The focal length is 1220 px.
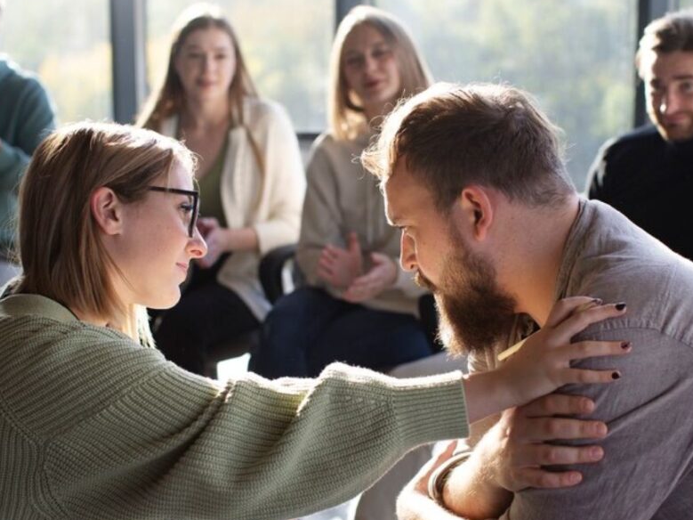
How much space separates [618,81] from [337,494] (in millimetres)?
3333

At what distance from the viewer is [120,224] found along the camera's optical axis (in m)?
1.74

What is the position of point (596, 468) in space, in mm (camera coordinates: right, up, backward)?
(296, -247, -1444)

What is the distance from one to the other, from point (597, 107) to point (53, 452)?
3.44 m

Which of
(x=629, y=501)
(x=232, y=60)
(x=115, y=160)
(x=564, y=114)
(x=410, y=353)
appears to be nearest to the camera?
(x=629, y=501)

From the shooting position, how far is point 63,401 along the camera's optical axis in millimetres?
1533

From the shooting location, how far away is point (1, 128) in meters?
3.88

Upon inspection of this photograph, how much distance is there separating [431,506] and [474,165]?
0.56m

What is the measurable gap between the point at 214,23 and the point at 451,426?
8.39 ft

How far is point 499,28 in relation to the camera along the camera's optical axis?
469 cm

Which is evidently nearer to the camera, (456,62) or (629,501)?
(629,501)

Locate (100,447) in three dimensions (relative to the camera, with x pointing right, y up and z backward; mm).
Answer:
(-309, -236, -1524)

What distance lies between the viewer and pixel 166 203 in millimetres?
1786

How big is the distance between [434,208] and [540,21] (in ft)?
10.3

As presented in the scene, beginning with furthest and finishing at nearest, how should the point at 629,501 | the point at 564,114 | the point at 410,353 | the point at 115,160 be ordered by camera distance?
the point at 564,114 → the point at 410,353 → the point at 115,160 → the point at 629,501

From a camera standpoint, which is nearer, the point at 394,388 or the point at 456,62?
the point at 394,388

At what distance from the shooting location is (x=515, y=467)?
1523mm

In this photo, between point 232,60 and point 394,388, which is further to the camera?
point 232,60

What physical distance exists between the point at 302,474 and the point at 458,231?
393mm

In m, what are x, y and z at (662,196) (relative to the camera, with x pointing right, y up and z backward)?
(0.81, 0.16, -3.15)

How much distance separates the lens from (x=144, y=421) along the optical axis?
153cm

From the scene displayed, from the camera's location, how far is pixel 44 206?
173 centimetres

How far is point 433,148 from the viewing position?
5.39ft
